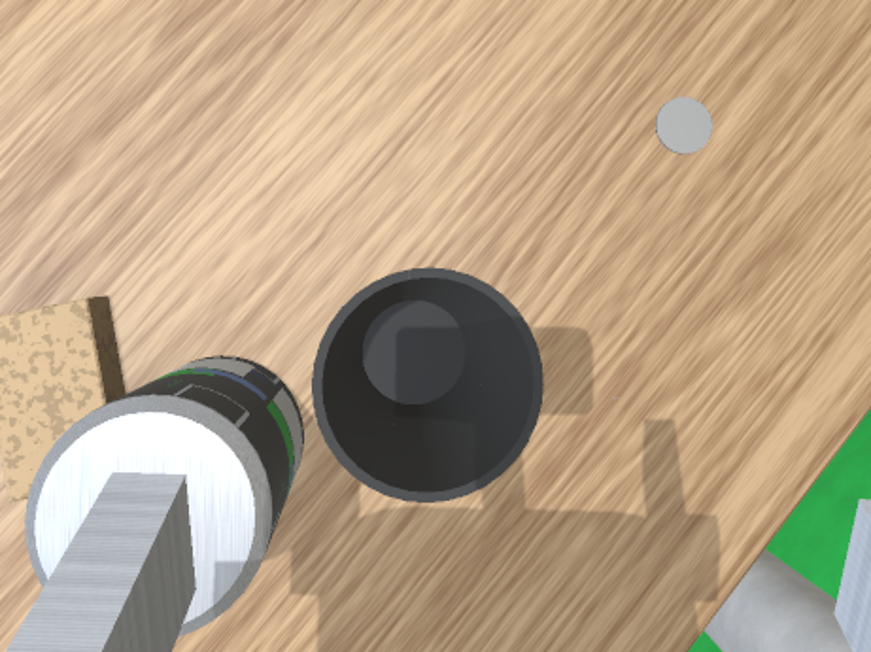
[request] how far is the box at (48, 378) off the gripper centerline, left or right in meters? Number only. Use signs: + is right.
[reply] -0.164
[request] From the fingertips, how far forward (along the gripper axis) is the can in meters? Number only.
[reply] 0.093
[request] Checking alignment with the cup: does the arm go left or right?
[reply] left
[request] Work out how far the box is from the camera's viewpoint. (in meters) Number only.
[reply] 0.334
[request] The can — left of the gripper or not? Write 1 for yes and 0 for no.
[reply] 1
[request] Distance of the coin from the gripper fingertips in meters? Number only.
[reply] 0.277
[request] How far forward is the cup, measured from the fingertips along where the gripper points in meters? Number only.
[reply] 0.206
